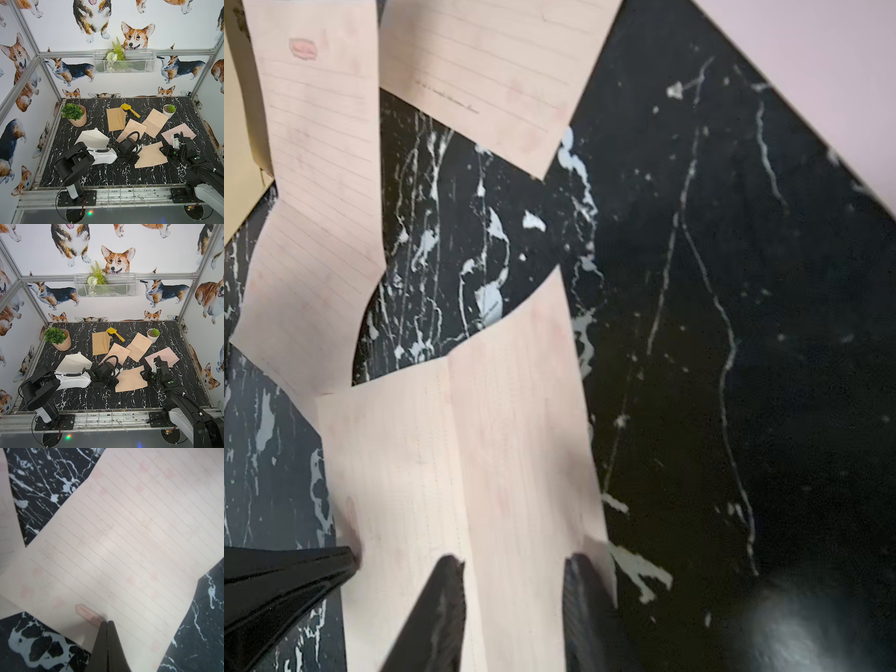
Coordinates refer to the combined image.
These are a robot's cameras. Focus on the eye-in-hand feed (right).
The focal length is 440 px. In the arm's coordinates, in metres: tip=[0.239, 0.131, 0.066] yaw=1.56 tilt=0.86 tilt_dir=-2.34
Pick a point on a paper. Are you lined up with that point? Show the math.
Paper: pixel (503, 443)
Spot straight below the gripper: (629, 514)
Error right in the image ≈ -0.050 m
Error up in the image ≈ 0.014 m
Image right, in the arm's axes = (cos(yaw), sin(yaw)) = (cos(1.56), sin(1.56)) = (0.011, 1.000)
Image up, in the arm's axes = (-sin(yaw), cos(yaw)) = (-1.000, 0.011)
Move = error right * image right + error up * image up = -0.050 * (0.011, 1.000) + 0.014 * (-1.000, 0.011) = (-0.015, -0.050) m
New position = tip + move = (0.239, 0.131) + (-0.015, -0.050) = (0.224, 0.081) m
Length of the move = sqrt((-0.015)^2 + (-0.050)^2) = 0.052 m
Lined up (within 0.02 m)? 0.052 >= 0.02, so no
